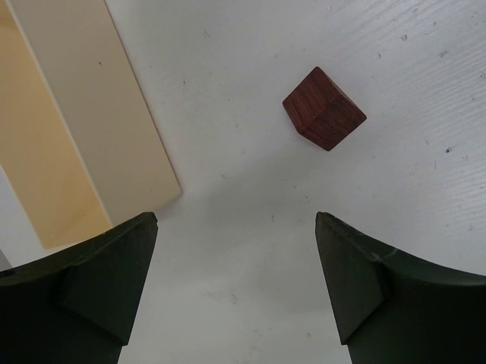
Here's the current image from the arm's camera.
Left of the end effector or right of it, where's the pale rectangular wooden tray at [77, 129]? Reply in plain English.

Hmm, left.

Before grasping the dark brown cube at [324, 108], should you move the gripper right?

yes

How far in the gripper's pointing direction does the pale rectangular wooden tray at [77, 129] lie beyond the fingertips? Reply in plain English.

Estimated 4.2 cm.

